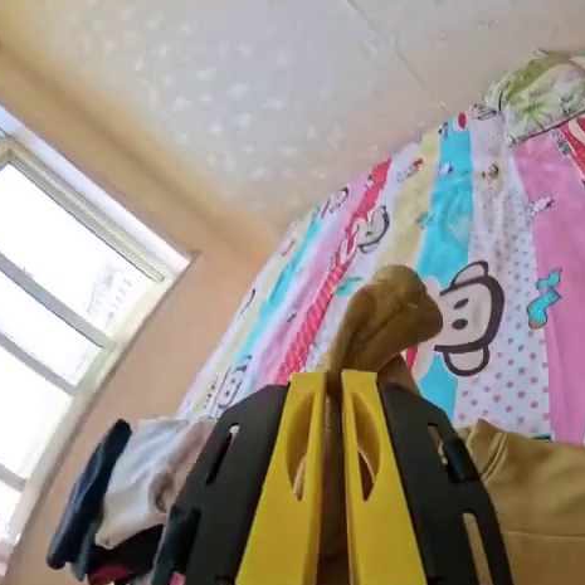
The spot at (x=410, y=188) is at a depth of 0.92 m.
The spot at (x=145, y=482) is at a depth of 0.55 m.
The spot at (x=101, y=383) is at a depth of 1.47 m.
